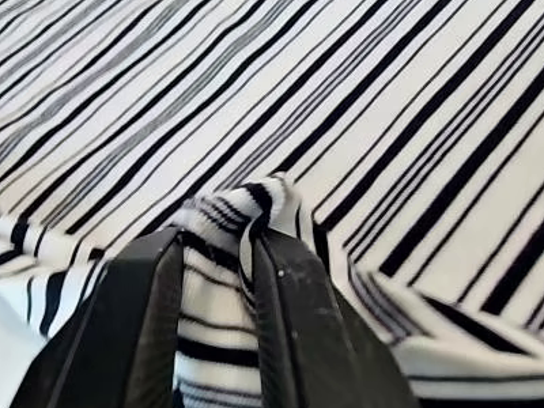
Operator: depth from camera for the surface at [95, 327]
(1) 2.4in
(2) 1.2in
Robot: 1
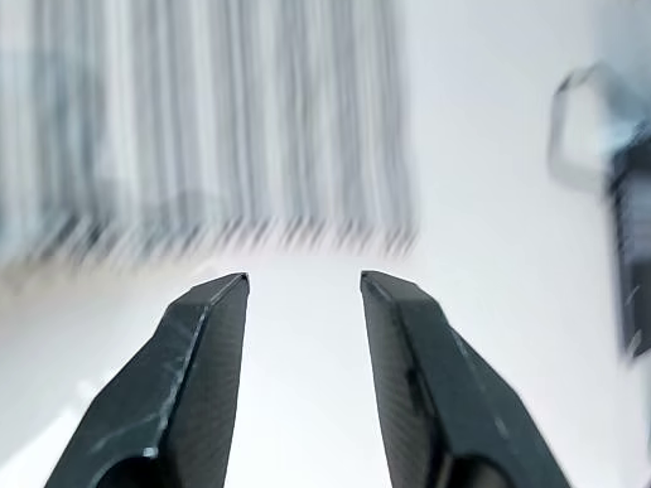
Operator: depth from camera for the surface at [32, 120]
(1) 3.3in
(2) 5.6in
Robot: 2
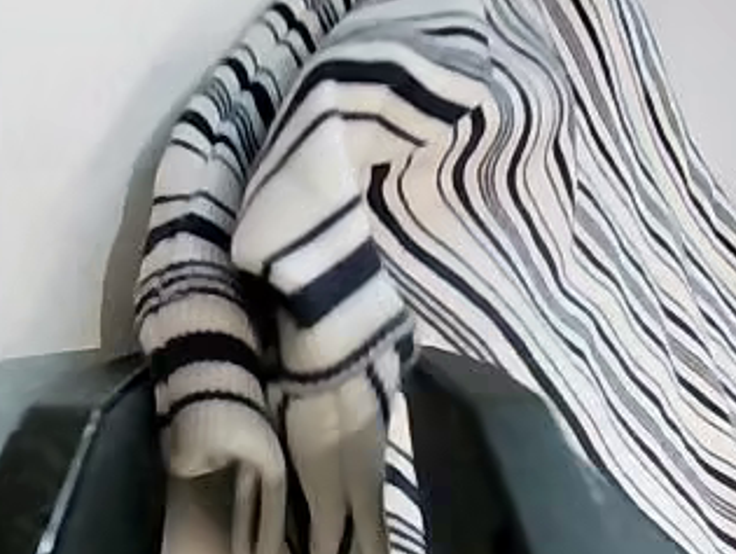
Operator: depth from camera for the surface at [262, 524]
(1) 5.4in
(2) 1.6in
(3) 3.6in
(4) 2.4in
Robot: 3
